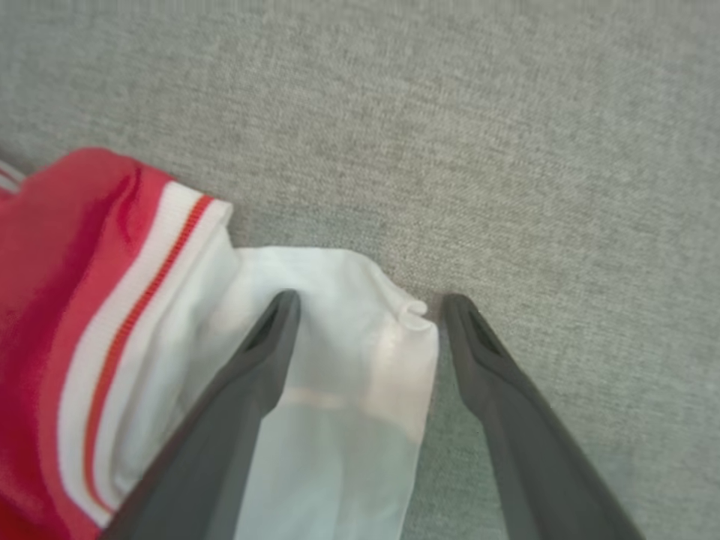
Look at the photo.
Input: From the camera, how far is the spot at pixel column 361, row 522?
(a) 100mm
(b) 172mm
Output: (a)
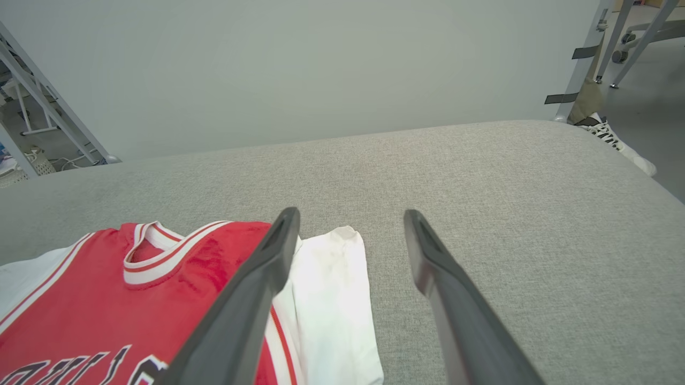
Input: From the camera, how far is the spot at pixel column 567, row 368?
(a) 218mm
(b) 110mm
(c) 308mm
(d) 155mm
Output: (d)
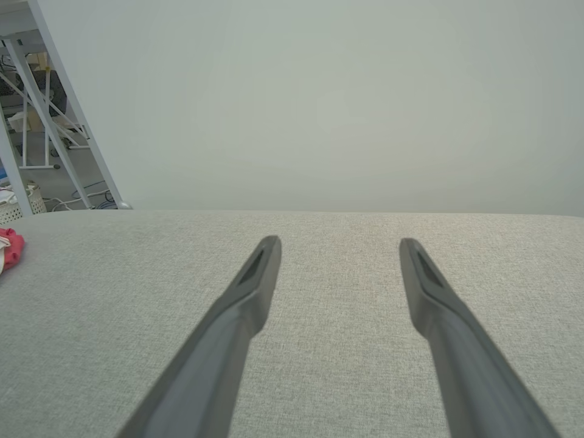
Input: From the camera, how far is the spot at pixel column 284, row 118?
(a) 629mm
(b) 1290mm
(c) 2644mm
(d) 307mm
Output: (a)
